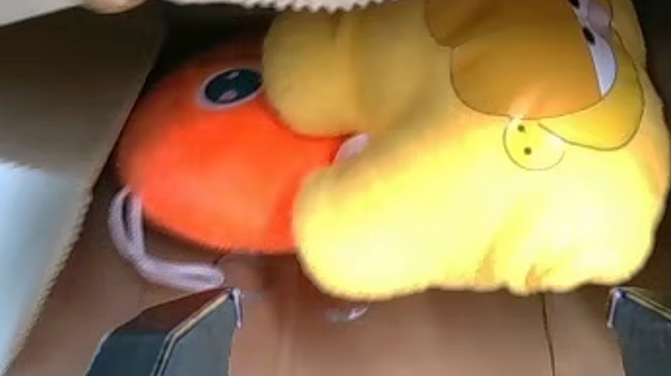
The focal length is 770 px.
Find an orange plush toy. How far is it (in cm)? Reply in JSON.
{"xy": [212, 163], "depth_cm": 19.1}
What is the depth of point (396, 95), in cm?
17.4
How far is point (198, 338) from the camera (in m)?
0.09
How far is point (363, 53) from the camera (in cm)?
17.6
